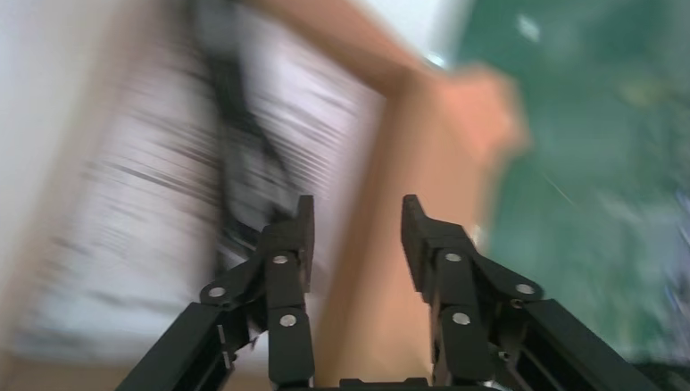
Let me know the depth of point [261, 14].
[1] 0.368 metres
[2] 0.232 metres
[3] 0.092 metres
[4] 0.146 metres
2

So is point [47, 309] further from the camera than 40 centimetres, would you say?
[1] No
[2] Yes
1

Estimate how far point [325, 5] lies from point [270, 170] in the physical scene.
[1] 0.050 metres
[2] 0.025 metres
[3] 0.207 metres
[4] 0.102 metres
4

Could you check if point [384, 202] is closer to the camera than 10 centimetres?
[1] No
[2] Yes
1

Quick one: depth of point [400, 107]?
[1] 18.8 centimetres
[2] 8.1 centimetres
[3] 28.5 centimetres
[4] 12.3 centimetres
3

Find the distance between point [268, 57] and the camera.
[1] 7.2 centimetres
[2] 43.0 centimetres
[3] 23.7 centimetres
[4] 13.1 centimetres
3

